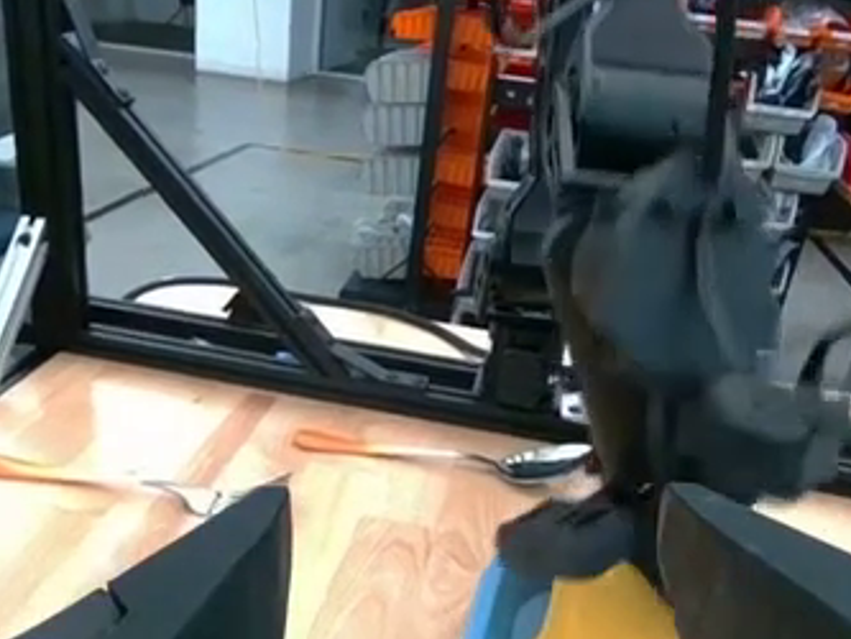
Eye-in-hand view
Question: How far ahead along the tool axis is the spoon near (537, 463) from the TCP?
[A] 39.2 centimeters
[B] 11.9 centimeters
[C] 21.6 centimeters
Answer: A

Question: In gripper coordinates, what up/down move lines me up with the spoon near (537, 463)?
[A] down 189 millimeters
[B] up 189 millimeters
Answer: A

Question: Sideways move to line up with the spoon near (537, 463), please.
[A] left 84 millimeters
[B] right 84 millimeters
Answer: B

